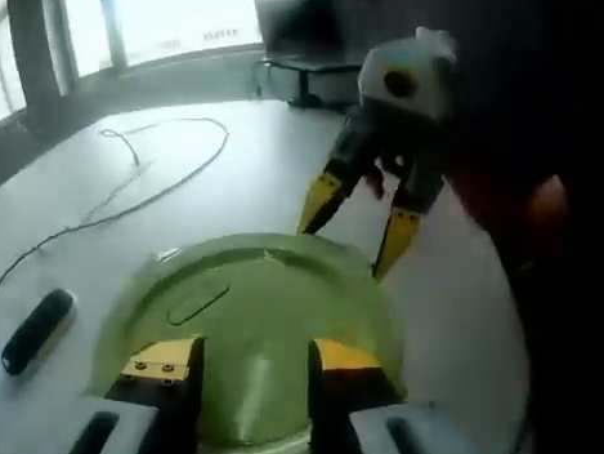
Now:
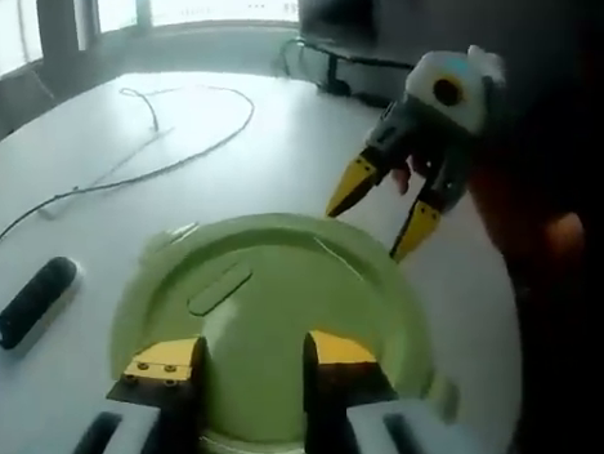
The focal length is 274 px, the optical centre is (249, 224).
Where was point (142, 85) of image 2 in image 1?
[121, 125]
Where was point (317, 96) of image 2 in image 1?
[289, 112]
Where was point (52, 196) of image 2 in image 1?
[46, 237]
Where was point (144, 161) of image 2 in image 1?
[128, 196]
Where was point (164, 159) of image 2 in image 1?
[146, 192]
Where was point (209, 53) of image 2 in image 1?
[185, 85]
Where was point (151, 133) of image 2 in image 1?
[132, 169]
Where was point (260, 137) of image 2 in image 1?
[235, 160]
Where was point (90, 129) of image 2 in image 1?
[77, 172]
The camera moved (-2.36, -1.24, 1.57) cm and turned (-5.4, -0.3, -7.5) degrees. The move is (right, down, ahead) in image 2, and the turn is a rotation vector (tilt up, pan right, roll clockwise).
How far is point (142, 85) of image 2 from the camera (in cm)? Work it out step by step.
In image 1: (121, 125)
Lens distortion: too large to triangulate
Depth by eye ≈ 76.7 cm
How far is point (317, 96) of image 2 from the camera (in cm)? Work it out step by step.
In image 1: (289, 112)
Lens distortion: too large to triangulate
Depth by eye ≈ 64.9 cm
